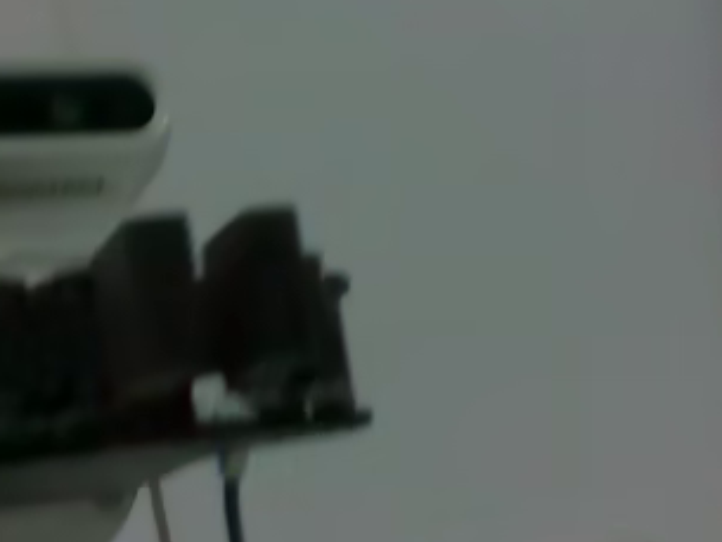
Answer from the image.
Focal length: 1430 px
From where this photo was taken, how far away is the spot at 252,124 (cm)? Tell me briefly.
About 71.4 centimetres from the camera.
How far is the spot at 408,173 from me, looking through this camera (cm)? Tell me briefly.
73.4 centimetres from the camera.
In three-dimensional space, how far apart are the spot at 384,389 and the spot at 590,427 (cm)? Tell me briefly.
roughly 11.4 centimetres
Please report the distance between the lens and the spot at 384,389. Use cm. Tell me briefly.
About 74.4 centimetres from the camera.
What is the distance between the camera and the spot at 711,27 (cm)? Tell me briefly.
Depth: 76.2 centimetres.
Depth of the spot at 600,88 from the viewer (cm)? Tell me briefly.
Around 75.2 centimetres.
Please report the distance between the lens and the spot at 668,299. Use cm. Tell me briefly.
Looks like 77.2 centimetres.
